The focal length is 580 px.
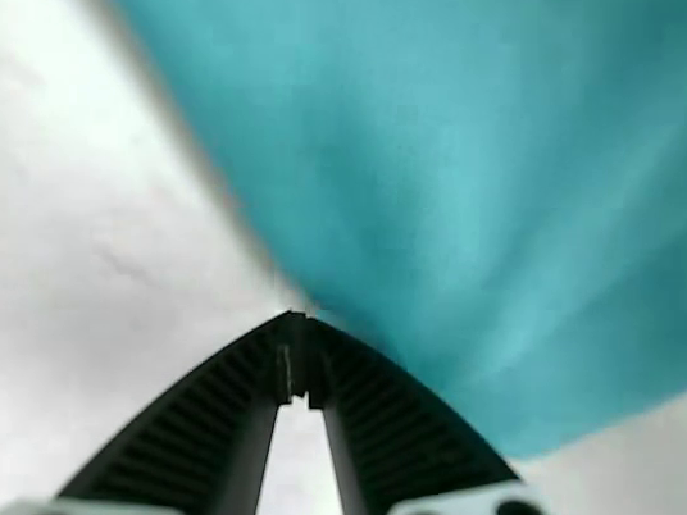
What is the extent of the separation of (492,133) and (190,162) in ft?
0.216

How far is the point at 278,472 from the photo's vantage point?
0.158m

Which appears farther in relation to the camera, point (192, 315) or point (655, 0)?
point (192, 315)

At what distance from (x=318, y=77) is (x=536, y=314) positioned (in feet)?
0.244

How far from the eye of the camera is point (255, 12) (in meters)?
0.114

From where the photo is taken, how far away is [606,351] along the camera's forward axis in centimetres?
14.3

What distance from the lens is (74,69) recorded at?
0.119 meters

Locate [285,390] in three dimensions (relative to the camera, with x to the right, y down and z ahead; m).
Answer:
(-0.012, 0.027, 0.117)

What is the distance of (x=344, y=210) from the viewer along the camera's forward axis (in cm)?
13.1

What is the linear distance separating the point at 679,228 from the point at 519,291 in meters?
0.037

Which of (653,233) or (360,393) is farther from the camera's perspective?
(653,233)

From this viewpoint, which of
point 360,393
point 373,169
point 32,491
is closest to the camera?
point 360,393

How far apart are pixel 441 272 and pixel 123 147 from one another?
7.6cm

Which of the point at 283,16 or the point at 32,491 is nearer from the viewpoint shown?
the point at 283,16

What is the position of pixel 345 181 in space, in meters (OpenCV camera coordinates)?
(0.000, -0.017, 0.128)

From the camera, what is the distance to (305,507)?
16.3 cm

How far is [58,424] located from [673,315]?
0.157m

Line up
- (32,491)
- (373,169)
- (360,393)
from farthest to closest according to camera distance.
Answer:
(32,491), (373,169), (360,393)

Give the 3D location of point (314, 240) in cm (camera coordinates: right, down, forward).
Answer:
(-0.7, -0.4, 13.3)

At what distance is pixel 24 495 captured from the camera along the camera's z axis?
16.2cm

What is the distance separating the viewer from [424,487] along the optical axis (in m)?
0.083

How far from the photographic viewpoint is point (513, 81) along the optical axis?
0.120 m
